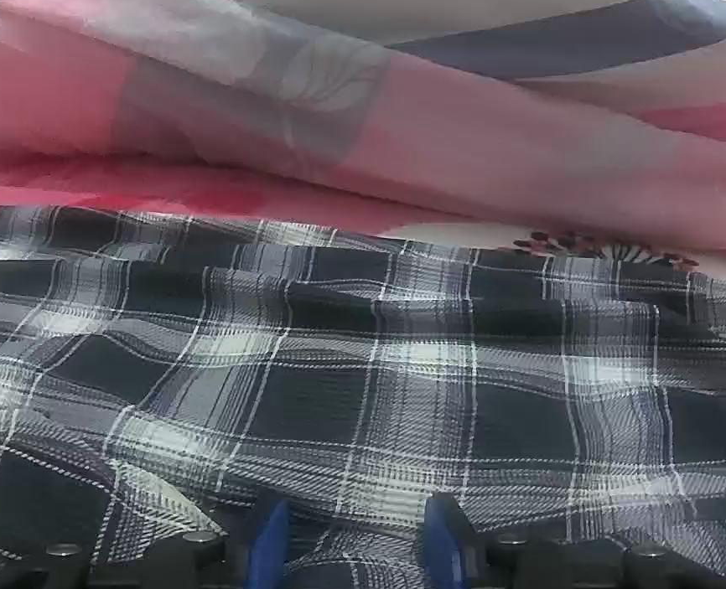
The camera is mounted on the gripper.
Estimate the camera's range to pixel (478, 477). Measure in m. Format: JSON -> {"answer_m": 0.162}
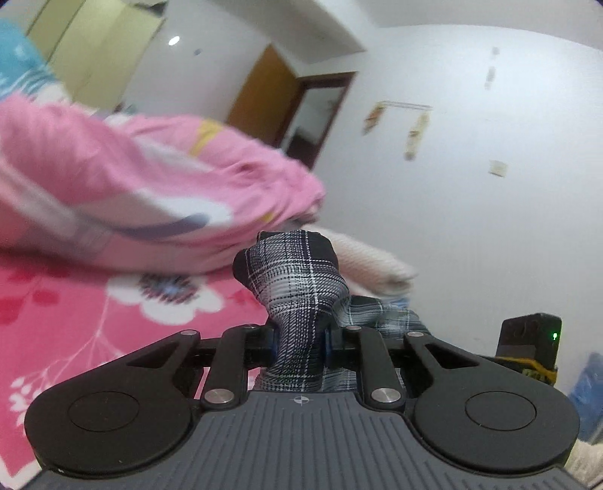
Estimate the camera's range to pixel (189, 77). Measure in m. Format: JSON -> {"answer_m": 2.051}
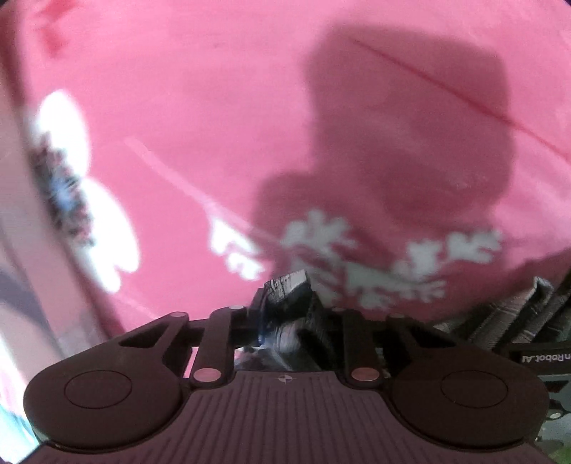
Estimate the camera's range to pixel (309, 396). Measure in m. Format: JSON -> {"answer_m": 0.056}
